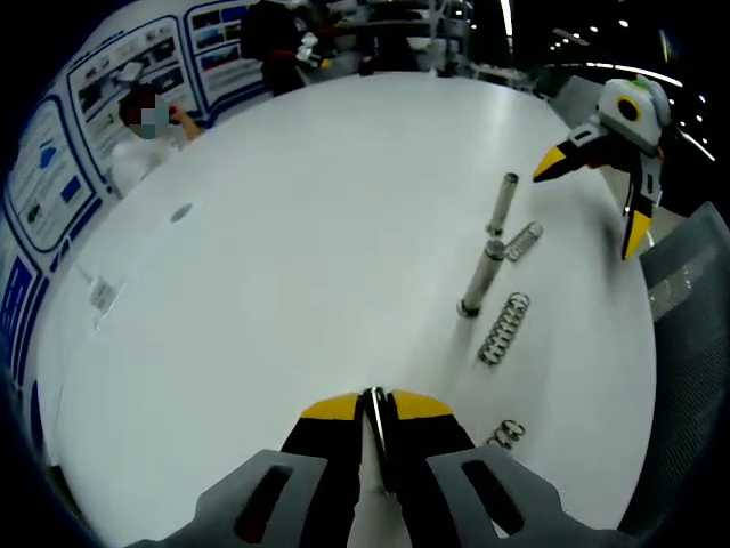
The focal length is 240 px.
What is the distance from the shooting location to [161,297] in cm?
17.6

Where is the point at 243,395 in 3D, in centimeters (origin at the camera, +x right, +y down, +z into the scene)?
(-7.9, 7.3, 12.5)

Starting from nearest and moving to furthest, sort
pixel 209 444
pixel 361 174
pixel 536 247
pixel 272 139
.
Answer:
pixel 209 444 < pixel 536 247 < pixel 361 174 < pixel 272 139

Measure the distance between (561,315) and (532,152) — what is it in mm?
321

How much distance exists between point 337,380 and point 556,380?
0.460 feet

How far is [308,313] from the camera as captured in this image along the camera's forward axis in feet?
0.52

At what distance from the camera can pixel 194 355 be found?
0.462ft

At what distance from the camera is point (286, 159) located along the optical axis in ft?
1.02

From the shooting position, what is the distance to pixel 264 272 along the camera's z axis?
182 mm

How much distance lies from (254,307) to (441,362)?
133 millimetres

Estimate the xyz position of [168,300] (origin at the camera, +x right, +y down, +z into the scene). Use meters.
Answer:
(-0.194, 0.020, 0.173)

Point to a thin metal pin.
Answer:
(374,425)

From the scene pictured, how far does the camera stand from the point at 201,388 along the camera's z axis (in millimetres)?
126

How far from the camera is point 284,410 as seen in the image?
120 mm

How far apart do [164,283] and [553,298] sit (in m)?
0.36

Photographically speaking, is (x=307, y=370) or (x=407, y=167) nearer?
(x=307, y=370)

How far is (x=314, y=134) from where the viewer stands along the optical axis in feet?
1.21

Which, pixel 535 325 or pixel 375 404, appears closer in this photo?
pixel 375 404
